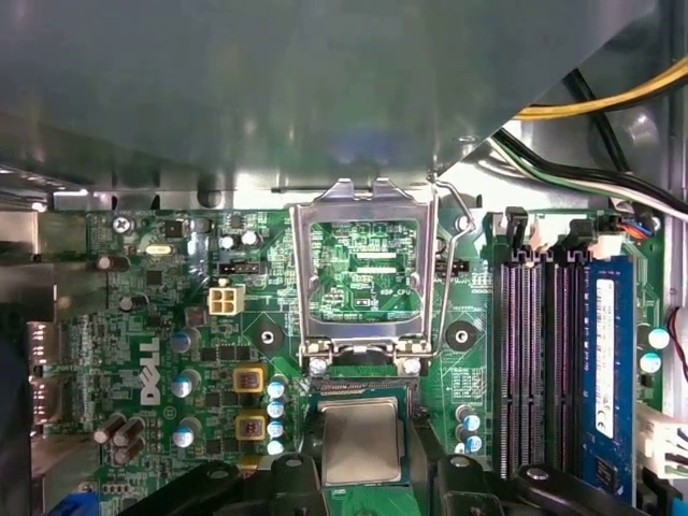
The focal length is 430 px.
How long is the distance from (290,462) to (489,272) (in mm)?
103

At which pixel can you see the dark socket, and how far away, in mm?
(371, 383), 164 mm

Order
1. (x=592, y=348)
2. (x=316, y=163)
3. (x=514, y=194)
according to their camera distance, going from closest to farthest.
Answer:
(x=316, y=163)
(x=592, y=348)
(x=514, y=194)

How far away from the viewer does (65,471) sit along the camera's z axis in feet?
0.476

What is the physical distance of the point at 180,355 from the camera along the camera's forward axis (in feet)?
0.544

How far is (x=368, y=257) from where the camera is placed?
0.166m

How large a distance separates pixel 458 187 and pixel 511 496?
11.3 cm

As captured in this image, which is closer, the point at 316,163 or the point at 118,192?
the point at 316,163

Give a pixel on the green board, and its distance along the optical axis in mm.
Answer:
[161,324], 166 mm

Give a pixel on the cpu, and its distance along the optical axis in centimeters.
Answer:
[361,440], 16.0 centimeters

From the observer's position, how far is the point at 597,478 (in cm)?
15.1

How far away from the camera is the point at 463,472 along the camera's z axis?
0.354 ft

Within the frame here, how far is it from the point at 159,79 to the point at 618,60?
19.0 cm

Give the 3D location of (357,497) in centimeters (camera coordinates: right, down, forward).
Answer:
(0.5, 9.2, 16.6)

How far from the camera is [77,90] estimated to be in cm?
6.8

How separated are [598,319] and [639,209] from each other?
4.9cm

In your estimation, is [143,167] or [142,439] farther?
[142,439]

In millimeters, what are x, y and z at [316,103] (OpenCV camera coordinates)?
(-5, -28, 75)

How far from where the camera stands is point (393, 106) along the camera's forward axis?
2.98 inches

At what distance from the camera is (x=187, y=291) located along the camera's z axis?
0.544 ft
